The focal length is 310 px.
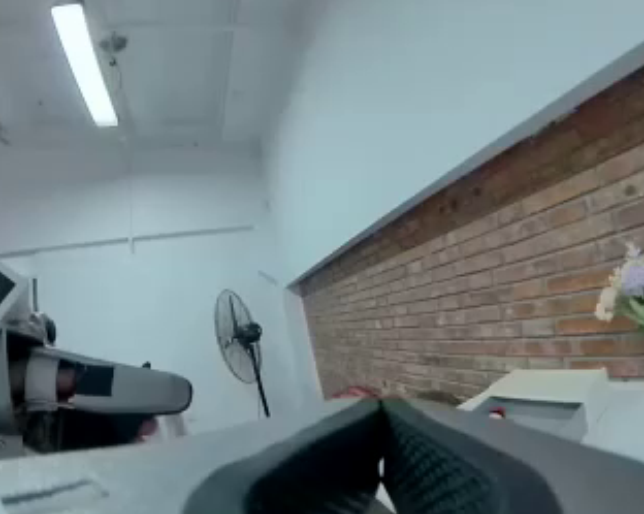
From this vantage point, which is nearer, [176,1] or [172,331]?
[176,1]

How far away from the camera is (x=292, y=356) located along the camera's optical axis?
310.8 cm

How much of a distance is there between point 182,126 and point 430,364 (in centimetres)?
332.9

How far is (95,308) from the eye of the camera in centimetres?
277.3

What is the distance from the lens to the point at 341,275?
2.135 metres

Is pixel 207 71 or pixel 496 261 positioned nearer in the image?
pixel 496 261

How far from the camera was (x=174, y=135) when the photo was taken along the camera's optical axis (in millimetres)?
3277

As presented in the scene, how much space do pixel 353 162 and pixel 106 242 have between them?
2.813 m

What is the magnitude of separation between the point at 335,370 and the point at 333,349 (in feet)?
0.626

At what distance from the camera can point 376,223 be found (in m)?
1.346

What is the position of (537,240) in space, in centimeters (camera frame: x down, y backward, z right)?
(-4.2, -73.2, 59.4)

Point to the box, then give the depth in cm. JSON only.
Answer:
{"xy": [552, 397], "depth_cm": 49.8}

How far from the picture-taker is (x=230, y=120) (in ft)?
10.395

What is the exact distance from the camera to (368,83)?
1198 mm

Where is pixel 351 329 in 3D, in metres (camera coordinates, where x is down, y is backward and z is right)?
(0.493, -2.090, 0.195)

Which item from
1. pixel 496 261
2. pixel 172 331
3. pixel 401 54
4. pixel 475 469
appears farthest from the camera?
pixel 172 331

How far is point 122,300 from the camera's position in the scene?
2851 millimetres

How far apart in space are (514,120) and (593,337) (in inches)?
23.09
